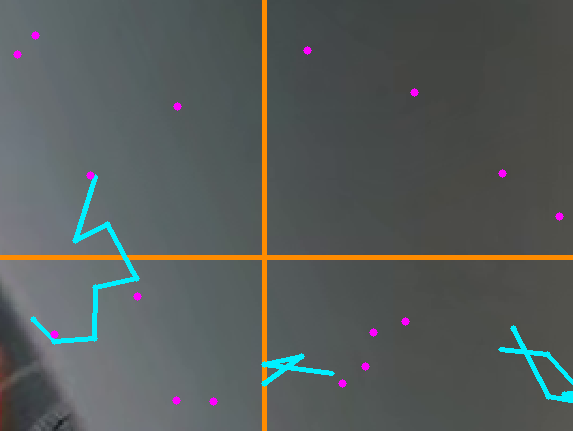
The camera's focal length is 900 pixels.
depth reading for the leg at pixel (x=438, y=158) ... 4 cm.
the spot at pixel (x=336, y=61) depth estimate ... 4 cm.
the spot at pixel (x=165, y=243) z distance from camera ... 5 cm.
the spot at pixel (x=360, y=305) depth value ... 5 cm.
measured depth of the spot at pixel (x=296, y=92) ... 4 cm.
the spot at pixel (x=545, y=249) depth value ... 4 cm.
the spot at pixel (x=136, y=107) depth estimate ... 4 cm.
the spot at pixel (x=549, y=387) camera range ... 5 cm.
